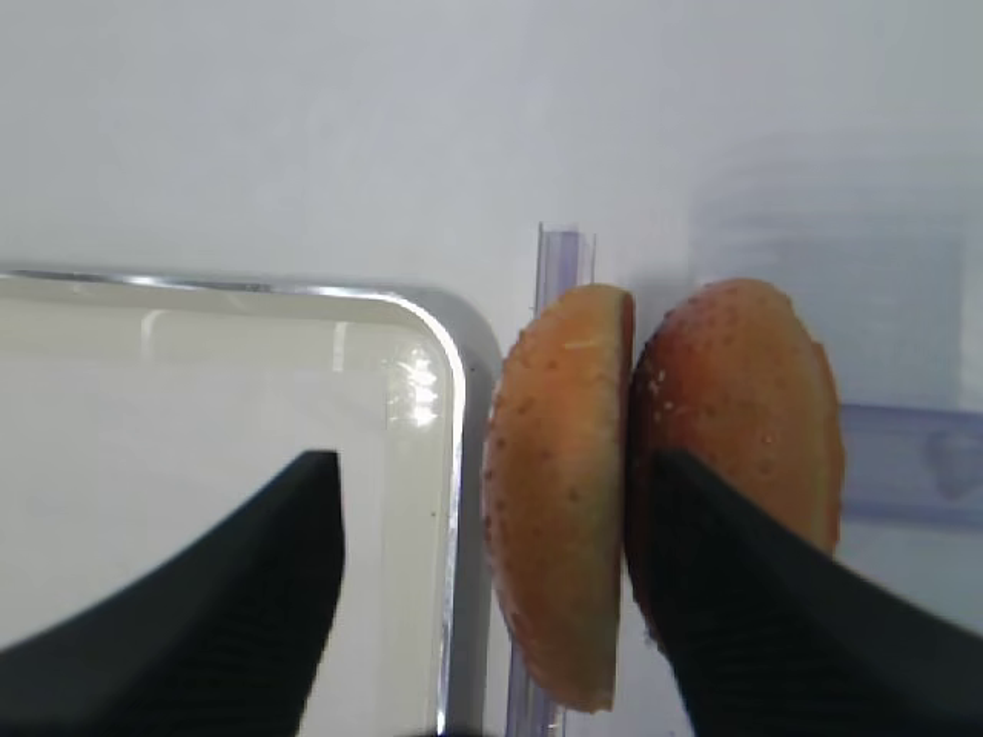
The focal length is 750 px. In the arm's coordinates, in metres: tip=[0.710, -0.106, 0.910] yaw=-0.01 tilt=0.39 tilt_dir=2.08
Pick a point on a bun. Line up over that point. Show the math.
Bun: at (555, 444)
Where the gripper would land: (509, 478)
Gap right in the picture ≈ 0.009 m
Gap up in the picture ≈ 0.006 m
Picture right, in the arm's axes = (cos(yaw), sin(yaw)) = (cos(-0.01), sin(-0.01)) = (1.000, -0.010)
Picture up, in the arm's axes = (-sin(yaw), cos(yaw)) = (0.010, 1.000)
Move = gap right × picture right + gap up × picture up = 0.009 × (1.000, -0.010) + 0.006 × (0.010, 1.000) = (0.009, 0.006) m
Goal = tip + move = (0.710, -0.106) + (0.009, 0.006) = (0.719, -0.100) m
Length of the move = √(0.009² + 0.006²) = 0.011 m
Lined up already (within 0.02 m)? 0.011 < 0.02, so yes
